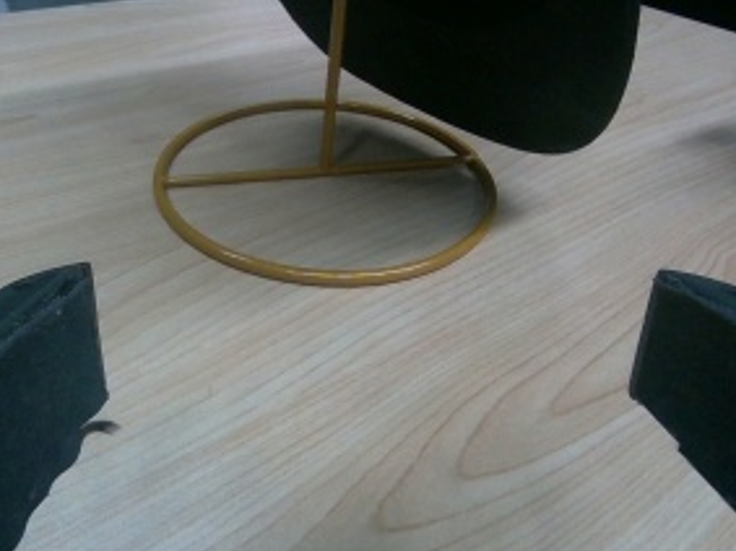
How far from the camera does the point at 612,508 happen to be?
157 millimetres

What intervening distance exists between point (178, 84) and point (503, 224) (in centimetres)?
21.8

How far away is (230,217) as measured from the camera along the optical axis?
0.783ft

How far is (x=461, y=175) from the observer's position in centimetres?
28.5

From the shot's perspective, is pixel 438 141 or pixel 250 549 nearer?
pixel 250 549

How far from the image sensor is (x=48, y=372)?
2.81 inches

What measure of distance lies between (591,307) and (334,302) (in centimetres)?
9.7

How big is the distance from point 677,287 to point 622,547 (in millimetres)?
94

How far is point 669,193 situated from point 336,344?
0.201 m

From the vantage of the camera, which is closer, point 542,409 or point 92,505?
point 92,505

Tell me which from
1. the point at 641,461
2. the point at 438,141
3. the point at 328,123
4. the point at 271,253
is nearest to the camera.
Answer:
the point at 641,461

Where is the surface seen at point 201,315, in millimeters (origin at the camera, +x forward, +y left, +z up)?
(194, 59, -14)

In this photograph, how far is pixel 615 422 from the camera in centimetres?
18.0

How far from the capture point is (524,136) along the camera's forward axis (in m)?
0.232

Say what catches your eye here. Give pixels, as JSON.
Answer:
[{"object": "thin gold wire stand", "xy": [323, 193]}]

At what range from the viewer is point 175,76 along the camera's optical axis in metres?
0.349

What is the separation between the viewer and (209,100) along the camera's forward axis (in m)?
0.327

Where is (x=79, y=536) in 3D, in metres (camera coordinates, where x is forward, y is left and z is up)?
(0.132, 0.071, -0.064)
